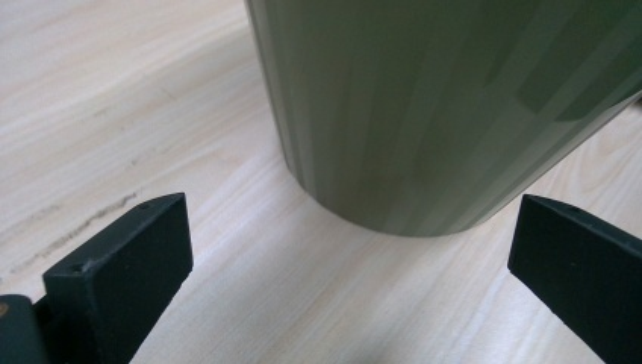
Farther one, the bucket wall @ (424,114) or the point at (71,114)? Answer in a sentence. Of the bucket wall @ (424,114) and the point at (71,114), the more distant from the viewpoint is the point at (71,114).
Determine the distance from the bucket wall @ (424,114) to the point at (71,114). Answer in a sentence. The estimated distance from the point at (71,114) to the bucket wall @ (424,114) is 24.7 cm.
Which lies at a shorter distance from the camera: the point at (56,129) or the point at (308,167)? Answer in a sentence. When the point at (56,129) and the point at (308,167) are compared by distance to the camera, the closer is the point at (308,167).
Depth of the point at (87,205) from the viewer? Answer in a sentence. Along the camera's viewing axis, the point at (87,205) is 18.9 cm out.
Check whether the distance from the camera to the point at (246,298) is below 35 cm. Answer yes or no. Yes.
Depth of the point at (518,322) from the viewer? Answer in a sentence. The depth of the point at (518,322) is 15.8 cm.
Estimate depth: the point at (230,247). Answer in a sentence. The point at (230,247) lies at roughly 17.6 cm from the camera.
